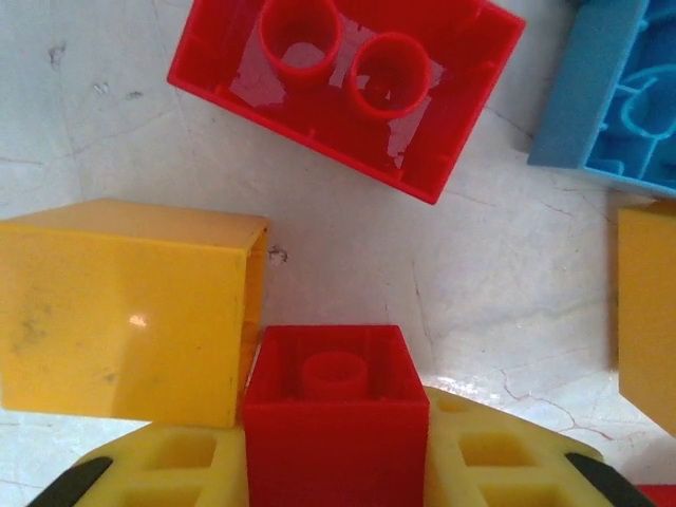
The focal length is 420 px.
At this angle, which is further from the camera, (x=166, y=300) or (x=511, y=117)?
(x=511, y=117)

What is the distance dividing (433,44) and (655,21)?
39 mm

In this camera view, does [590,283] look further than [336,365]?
Yes

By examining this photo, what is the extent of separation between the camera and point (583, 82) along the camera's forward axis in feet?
0.25

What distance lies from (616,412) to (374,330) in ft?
0.24

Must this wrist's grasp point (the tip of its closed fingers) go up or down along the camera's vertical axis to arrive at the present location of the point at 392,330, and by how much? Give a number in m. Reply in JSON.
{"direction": "up", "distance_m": 0.018}

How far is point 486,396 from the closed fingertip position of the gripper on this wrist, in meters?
0.04

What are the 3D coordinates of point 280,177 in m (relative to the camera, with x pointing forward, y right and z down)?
(0.091, -0.011, -0.017)

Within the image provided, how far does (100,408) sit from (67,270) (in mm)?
24

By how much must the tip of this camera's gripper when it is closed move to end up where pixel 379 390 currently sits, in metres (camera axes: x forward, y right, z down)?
(-0.007, 0.009, -0.007)

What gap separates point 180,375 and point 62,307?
0.068ft

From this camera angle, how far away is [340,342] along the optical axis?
0.09 m

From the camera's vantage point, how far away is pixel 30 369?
0.07 m

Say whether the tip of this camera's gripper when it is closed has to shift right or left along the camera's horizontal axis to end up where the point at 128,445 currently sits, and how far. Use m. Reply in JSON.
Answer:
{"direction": "left", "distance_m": 0.034}

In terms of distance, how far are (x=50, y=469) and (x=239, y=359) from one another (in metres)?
0.08

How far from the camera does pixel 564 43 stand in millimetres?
86

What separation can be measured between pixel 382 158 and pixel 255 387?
0.05 m

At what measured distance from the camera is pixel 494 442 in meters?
0.07

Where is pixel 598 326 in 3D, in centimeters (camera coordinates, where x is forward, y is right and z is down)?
(10.3, 6.7, 1.8)

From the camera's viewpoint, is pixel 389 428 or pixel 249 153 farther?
pixel 249 153

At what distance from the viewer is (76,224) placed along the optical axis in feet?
0.21

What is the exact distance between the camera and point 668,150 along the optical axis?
8.0 cm

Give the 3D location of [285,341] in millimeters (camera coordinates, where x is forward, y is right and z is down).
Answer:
(93, -10, 19)

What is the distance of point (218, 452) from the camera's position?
6.4 centimetres

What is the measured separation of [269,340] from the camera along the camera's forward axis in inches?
3.55
